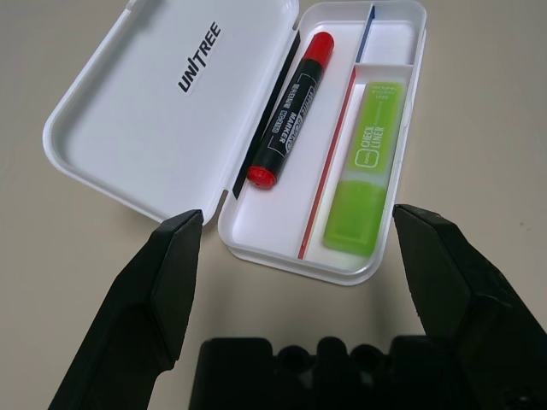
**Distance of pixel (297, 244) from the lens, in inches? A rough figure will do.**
About 7 in.

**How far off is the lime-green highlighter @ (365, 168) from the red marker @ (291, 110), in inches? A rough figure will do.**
Somewhere around 2 in.

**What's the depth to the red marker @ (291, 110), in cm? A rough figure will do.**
21 cm, roughly.

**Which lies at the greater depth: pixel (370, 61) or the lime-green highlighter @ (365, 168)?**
Pixel (370, 61) is the farther one.

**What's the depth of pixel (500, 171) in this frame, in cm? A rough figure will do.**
18 cm or so.

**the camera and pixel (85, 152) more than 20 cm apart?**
No.

